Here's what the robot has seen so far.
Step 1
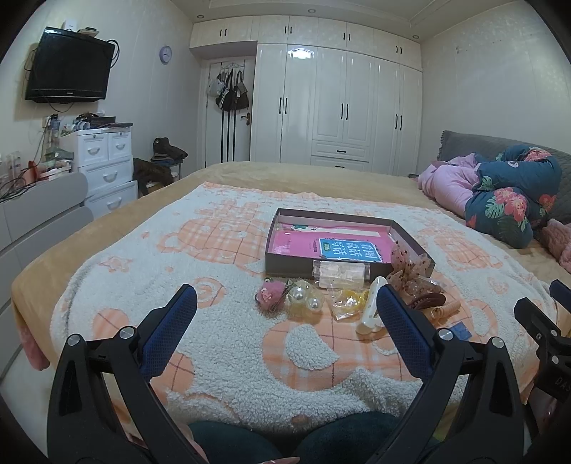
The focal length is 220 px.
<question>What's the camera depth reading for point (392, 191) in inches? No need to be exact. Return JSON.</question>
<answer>{"value_in": 44}</answer>
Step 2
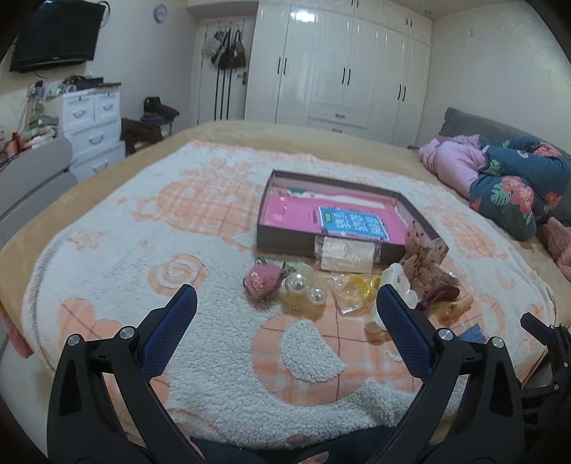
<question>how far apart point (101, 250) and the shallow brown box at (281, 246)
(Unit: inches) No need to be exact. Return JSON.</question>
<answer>{"value_in": 10}</answer>
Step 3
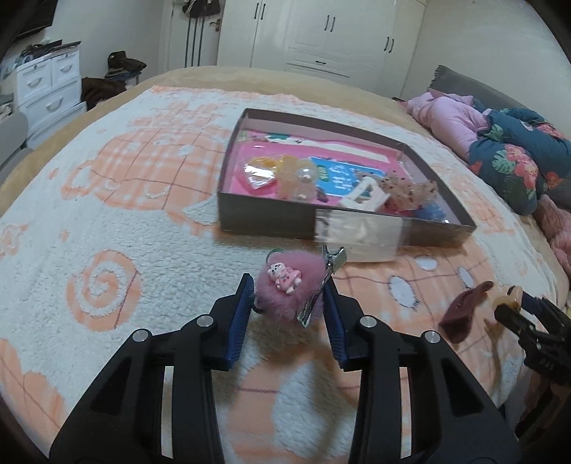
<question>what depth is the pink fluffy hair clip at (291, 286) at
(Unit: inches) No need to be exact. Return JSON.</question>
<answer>{"value_in": 4}</answer>
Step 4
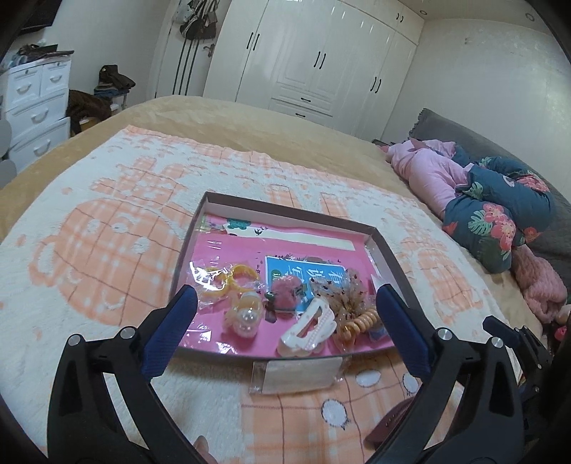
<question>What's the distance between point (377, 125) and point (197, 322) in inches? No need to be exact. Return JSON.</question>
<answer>{"value_in": 123}</answer>
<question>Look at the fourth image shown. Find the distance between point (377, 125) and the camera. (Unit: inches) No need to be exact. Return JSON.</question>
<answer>{"value_in": 102}</answer>
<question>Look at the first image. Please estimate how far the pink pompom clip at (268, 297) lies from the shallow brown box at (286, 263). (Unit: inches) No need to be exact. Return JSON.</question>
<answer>{"value_in": 3}</answer>
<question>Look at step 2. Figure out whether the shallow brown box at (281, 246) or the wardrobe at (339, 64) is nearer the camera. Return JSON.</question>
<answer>{"value": "shallow brown box"}</answer>
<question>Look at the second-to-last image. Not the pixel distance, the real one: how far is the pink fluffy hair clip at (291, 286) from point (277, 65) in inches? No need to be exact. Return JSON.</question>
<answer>{"value_in": 107}</answer>
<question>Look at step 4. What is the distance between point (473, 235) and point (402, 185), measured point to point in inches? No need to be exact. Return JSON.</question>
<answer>{"value_in": 18}</answer>
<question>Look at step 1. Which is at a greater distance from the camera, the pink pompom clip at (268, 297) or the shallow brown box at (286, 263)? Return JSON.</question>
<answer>{"value": "shallow brown box"}</answer>
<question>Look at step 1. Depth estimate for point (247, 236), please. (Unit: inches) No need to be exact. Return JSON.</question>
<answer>{"value_in": 18}</answer>
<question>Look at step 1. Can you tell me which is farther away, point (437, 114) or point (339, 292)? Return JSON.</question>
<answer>{"value": "point (437, 114)"}</answer>
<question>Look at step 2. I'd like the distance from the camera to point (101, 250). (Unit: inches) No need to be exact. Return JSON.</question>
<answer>{"value_in": 9}</answer>
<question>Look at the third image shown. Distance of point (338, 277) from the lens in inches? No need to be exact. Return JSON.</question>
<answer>{"value_in": 6}</answer>
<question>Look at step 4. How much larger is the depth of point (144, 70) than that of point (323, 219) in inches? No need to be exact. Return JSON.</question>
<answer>{"value_in": 61}</answer>
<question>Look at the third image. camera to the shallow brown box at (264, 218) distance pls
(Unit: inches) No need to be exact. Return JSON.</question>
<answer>{"value_in": 7}</answer>
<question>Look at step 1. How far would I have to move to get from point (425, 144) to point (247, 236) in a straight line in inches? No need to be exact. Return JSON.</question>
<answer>{"value_in": 121}</answer>
